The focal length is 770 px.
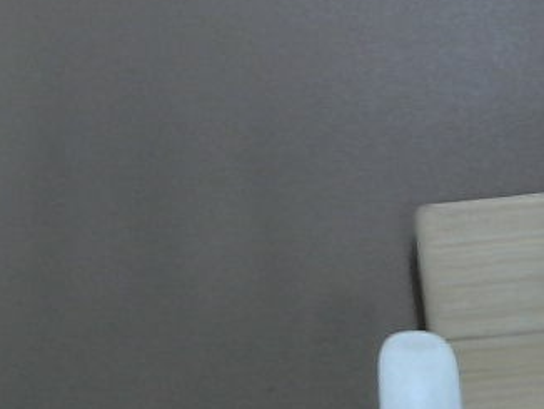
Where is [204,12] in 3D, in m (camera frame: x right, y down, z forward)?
(-0.024, -0.069, 0.279)

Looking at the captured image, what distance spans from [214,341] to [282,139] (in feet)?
0.227

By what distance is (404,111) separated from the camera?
25.4 cm

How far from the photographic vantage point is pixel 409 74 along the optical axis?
258 mm

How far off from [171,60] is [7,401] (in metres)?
0.122

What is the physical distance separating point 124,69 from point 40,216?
0.058 m

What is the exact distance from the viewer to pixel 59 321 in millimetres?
249

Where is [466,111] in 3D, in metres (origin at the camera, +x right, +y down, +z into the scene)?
(0.064, -0.031, 0.250)

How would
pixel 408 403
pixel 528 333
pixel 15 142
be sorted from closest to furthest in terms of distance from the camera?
pixel 408 403
pixel 528 333
pixel 15 142

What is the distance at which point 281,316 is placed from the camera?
0.238 m

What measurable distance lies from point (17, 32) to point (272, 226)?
4.76 inches

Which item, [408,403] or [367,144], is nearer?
[408,403]

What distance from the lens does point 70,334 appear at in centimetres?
24.7

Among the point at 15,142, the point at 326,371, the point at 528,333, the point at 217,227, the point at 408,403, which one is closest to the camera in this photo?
the point at 408,403

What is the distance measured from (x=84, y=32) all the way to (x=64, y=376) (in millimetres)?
120

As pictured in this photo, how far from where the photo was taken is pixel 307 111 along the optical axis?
259 mm

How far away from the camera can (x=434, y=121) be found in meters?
0.251

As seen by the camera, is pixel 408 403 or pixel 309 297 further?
pixel 309 297

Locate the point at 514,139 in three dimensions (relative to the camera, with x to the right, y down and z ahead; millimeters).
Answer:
(79, -21, 244)

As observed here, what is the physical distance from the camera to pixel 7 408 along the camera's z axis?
0.243 metres

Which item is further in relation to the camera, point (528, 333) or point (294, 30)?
point (294, 30)

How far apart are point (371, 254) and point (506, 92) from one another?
0.235 ft

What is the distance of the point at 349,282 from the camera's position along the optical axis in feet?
0.779
